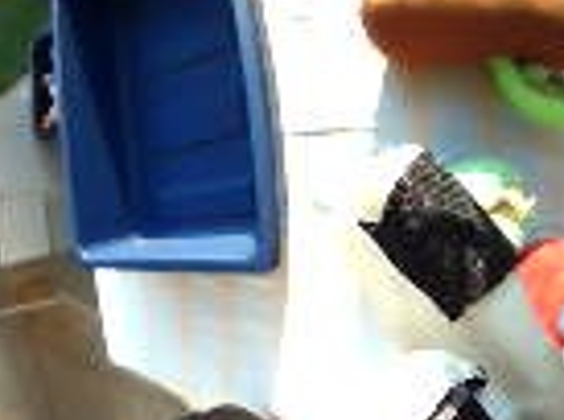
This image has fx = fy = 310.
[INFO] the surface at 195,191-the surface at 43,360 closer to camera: The surface at 195,191
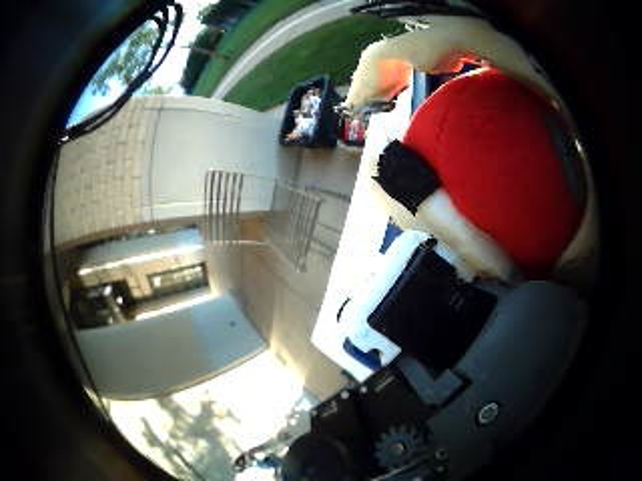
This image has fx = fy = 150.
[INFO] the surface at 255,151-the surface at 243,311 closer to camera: The surface at 255,151
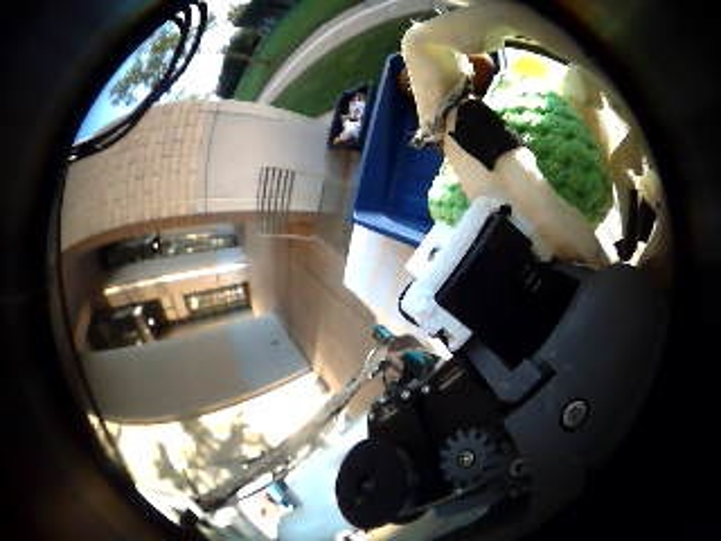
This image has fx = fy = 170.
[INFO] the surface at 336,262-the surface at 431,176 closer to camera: The surface at 431,176
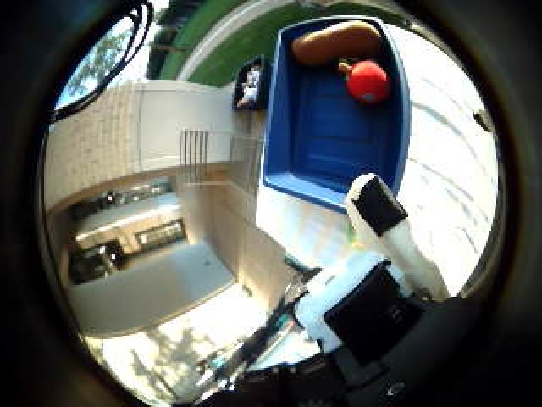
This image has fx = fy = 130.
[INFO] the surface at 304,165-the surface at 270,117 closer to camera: The surface at 270,117
